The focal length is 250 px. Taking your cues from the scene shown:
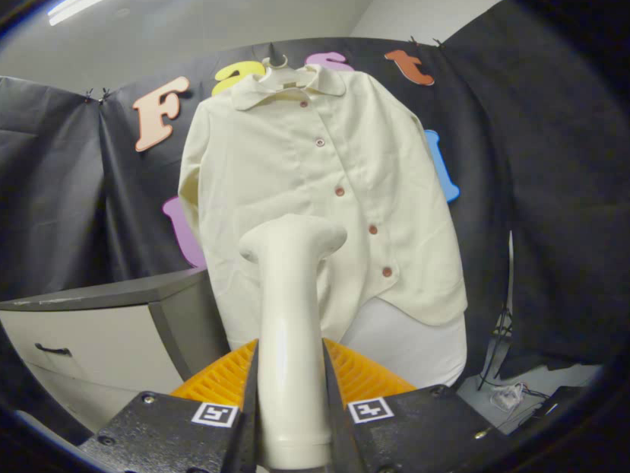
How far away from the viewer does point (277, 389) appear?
8.9 centimetres

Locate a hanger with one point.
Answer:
(279, 68)

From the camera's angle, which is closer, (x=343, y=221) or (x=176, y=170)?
(x=343, y=221)

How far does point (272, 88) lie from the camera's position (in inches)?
15.71

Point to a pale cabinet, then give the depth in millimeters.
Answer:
(106,334), 183 millimeters

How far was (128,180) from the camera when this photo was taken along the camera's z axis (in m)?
0.685

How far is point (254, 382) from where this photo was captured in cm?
9.2

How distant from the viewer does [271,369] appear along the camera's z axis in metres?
0.100

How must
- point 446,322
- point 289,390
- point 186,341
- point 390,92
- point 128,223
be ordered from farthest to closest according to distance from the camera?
point 390,92
point 128,223
point 446,322
point 186,341
point 289,390

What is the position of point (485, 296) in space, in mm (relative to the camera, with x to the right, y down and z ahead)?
(657, 259, 759)

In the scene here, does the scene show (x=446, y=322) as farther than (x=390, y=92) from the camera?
No

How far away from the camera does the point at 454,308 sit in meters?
0.349

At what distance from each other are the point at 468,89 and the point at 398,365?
122.2 cm

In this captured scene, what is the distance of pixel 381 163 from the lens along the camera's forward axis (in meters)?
0.387

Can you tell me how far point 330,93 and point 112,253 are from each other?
828 millimetres

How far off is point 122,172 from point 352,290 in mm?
893

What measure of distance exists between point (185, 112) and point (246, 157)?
0.607m

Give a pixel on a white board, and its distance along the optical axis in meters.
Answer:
(409,341), 0.340 meters

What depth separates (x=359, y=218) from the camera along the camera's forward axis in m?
0.368

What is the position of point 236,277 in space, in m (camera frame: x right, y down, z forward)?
(-0.111, 0.067, 0.337)
